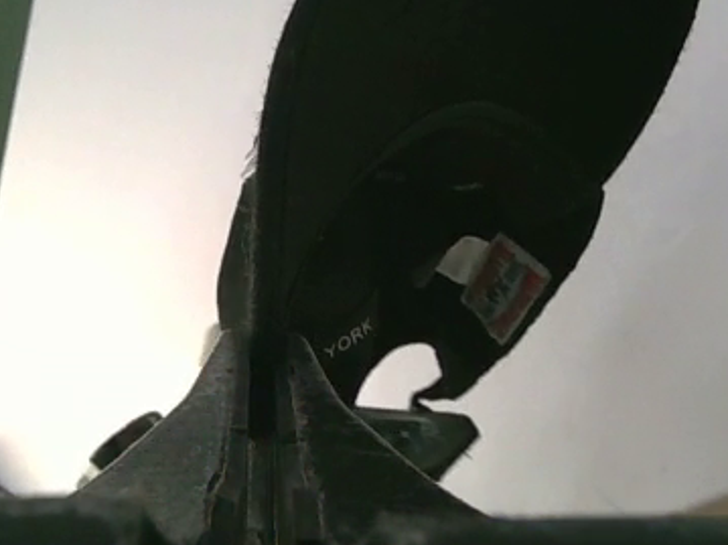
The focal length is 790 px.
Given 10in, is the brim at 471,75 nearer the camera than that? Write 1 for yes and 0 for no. 1
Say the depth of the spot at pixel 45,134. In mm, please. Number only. 820
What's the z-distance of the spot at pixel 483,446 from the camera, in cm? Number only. 70.1
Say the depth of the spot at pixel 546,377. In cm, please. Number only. 66.8
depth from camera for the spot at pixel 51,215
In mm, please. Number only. 839
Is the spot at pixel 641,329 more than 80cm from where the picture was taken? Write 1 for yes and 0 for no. 0
